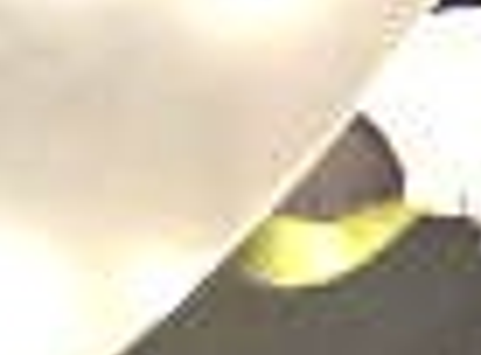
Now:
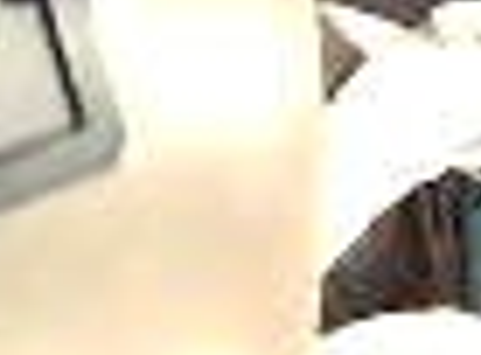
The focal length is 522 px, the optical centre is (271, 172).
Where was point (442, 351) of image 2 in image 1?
out of view
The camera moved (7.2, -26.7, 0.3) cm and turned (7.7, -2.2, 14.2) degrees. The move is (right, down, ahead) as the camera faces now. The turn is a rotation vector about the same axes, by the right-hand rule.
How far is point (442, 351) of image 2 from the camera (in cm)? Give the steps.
Same point in image 1: out of view, so can't triangulate
Depth ≈ 44.3 cm
